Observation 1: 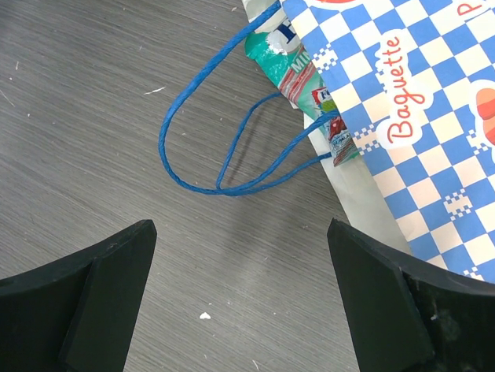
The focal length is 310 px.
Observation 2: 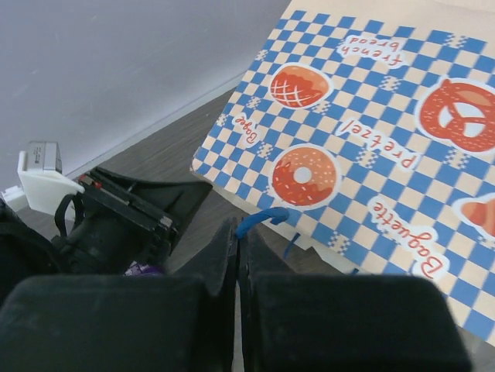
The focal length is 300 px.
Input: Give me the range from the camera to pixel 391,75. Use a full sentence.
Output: Looking through the camera, pixel 391,75 is about 21.5 centimeters away.
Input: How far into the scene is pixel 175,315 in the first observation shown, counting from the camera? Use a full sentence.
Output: Pixel 175,315 in the first observation shown has a depth from the camera of 30.2 centimeters.
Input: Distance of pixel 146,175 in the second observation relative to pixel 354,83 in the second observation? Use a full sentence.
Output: The segment joining pixel 354,83 in the second observation and pixel 146,175 in the second observation has a length of 33.0 centimeters.
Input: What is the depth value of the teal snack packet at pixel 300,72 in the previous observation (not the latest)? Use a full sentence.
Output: The photo places the teal snack packet at pixel 300,72 in the previous observation (not the latest) at a depth of 28.1 centimeters.
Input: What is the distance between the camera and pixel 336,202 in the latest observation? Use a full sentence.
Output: The distance from the camera to pixel 336,202 in the latest observation is 19.8 centimeters.
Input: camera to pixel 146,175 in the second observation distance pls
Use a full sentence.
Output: The range from the camera to pixel 146,175 in the second observation is 45.5 centimeters.
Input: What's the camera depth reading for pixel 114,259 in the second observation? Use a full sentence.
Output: From where the picture was taken, pixel 114,259 in the second observation is about 24.9 centimeters away.
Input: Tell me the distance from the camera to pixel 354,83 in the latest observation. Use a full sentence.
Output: The camera sees pixel 354,83 in the latest observation at a depth of 22.3 centimeters.
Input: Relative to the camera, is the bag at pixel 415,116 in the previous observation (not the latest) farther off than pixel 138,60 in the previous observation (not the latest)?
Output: No
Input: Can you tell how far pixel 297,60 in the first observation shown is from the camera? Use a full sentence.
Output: Pixel 297,60 in the first observation shown appears at a camera distance of 27.9 centimeters.
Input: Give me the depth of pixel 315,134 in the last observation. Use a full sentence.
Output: The distance between the lens and pixel 315,134 in the last observation is 22.0 centimeters.
